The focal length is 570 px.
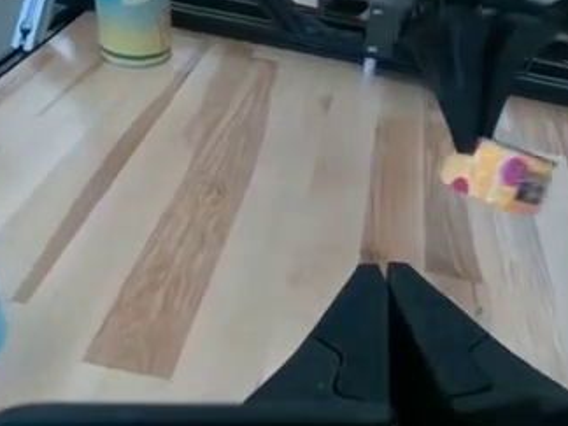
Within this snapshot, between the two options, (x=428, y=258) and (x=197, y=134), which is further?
(x=197, y=134)

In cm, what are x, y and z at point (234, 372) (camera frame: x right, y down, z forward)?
(-2.5, 8.3, 30.0)

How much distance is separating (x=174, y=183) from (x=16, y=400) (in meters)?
0.18

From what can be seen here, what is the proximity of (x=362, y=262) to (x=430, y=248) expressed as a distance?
5.4 centimetres

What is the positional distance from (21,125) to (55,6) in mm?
224

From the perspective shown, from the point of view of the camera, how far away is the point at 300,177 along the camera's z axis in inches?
17.17

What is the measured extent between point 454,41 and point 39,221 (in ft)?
0.91

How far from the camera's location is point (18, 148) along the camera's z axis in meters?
0.43

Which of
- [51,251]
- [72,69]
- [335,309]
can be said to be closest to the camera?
[335,309]

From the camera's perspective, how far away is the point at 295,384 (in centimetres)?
6.2

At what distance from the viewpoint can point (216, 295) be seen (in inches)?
13.34

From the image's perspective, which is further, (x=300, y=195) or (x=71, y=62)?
(x=71, y=62)

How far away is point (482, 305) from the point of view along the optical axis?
354 mm

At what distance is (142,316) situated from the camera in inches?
12.70

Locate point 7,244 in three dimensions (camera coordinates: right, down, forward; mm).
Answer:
(-165, 19, 353)

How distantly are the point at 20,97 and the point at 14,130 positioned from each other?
5.0cm

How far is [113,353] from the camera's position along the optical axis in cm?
30.3

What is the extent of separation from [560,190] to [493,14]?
215 mm

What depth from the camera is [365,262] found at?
0.37 metres

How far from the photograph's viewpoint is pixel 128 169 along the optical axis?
0.42 m

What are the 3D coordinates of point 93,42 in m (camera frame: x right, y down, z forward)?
(-0.187, -0.168, 0.568)

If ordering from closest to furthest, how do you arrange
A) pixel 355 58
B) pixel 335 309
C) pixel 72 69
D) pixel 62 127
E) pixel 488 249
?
pixel 335 309
pixel 488 249
pixel 62 127
pixel 72 69
pixel 355 58
